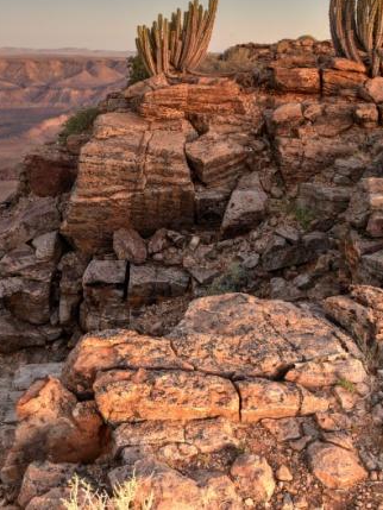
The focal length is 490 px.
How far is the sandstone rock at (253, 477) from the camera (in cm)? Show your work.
Opposite edges: (255, 454), (256, 502)
True size ≈ 31.2 cm
Size in pixels = √((256 − 255)² + (502 − 454)²) = 48 px
Distance = focal length × true size / size in pixels = 490 × 31.2 / 48 = 318.5 cm
